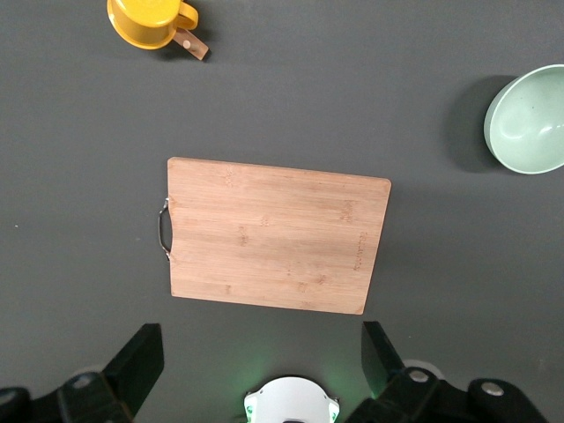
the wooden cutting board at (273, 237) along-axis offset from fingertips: 0.374 metres
